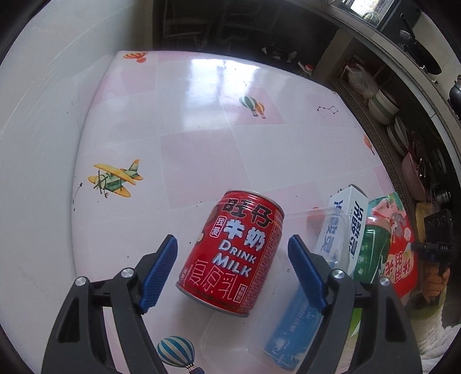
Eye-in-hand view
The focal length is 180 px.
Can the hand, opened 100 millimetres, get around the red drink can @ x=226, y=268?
Yes.

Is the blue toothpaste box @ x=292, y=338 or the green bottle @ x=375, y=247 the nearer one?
The blue toothpaste box.

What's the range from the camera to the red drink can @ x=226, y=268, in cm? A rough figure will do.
11 centimetres.

